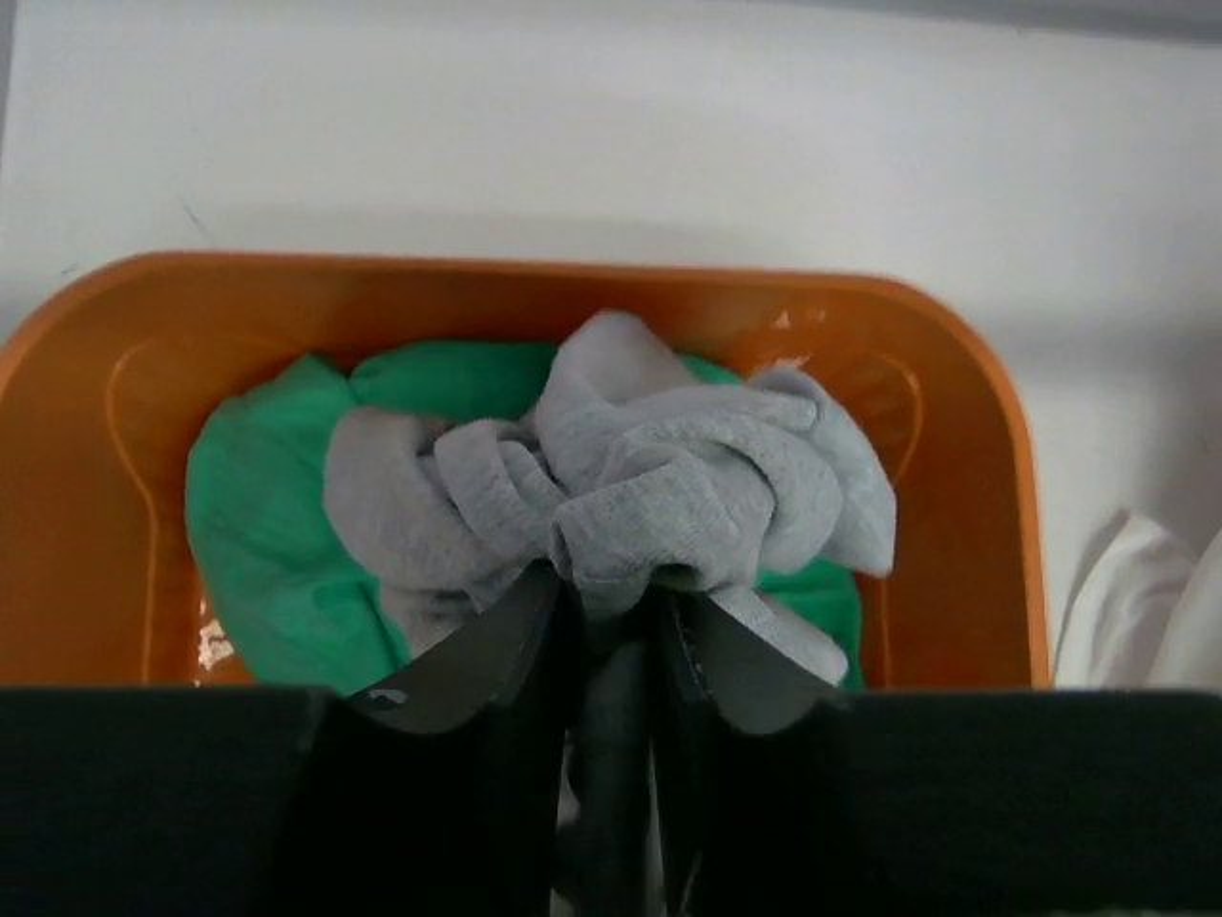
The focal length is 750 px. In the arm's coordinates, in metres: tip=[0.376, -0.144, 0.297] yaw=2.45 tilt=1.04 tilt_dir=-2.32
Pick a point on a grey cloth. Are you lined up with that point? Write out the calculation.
Grey cloth: pixel (617, 516)
Where the gripper would land if lowered vertically: (607, 556)
Gap right in the picture ≈ -0.001 m
Gap up in the picture ≈ 0.004 m
Picture right, in the arm's axes = (cos(yaw), sin(yaw)) = (cos(2.45), sin(2.45)) = (-0.770, 0.638)
Picture up, in the arm's axes = (-sin(yaw), cos(yaw)) = (-0.638, -0.770)
Move = gap right · picture right + gap up · picture up = -0.001 · (-0.770, 0.638) + 0.004 · (-0.638, -0.770) = (-0.002, -0.004) m
Target = tip + move = (0.376, -0.144) + (-0.002, -0.004) = (0.374, -0.148) m
Distance to move = √((-0.002)² + (-0.004)²) = 0.004 m
Lined up (within 0.02 m)? 0.004 < 0.02, so yes
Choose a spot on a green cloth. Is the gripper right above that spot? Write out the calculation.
Green cloth: pixel (294, 602)
Where the gripper would land if lowered vertically: (607, 556)
Gap right in the picture ≈ -0.121 m
Gap up in the picture ≈ -0.013 m
Picture right, in the arm's axes = (cos(yaw), sin(yaw)) = (cos(2.45), sin(2.45)) = (-0.770, 0.638)
Picture up, in the arm's axes = (-sin(yaw), cos(yaw)) = (-0.638, -0.770)
Move = gap right · picture right + gap up · picture up = -0.121 · (-0.770, 0.638) + (-0.013) · (-0.638, -0.770) = (0.101, -0.067) m
Target = tip + move = (0.376, -0.144) + (0.101, -0.067) = (0.477, -0.211) m
Distance to move = √(0.101² + (-0.067)²) = 0.121 m
Lined up (within 0.02 m)? 0.121 ≥ 0.02, so no
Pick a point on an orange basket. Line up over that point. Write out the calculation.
Orange basket: pixel (117, 371)
Where the gripper would land if lowered vertically: (607, 556)
Gap right in the picture ≈ -0.183 m
Gap up in the picture ≈ 0.078 m
Picture right, in the arm's axes = (cos(yaw), sin(yaw)) = (cos(2.45), sin(2.45)) = (-0.770, 0.638)
Picture up, in the arm's axes = (-sin(yaw), cos(yaw)) = (-0.638, -0.770)
Move = gap right · picture right + gap up · picture up = -0.183 · (-0.770, 0.638) + 0.078 · (-0.638, -0.770) = (0.091, -0.177) m
Target = tip + move = (0.376, -0.144) + (0.091, -0.177) = (0.467, -0.321) m
Distance to move = √(0.091² + (-0.177)²) = 0.199 m
Lined up before moving (within 0.02 m)? 0.199 ≥ 0.02, so no
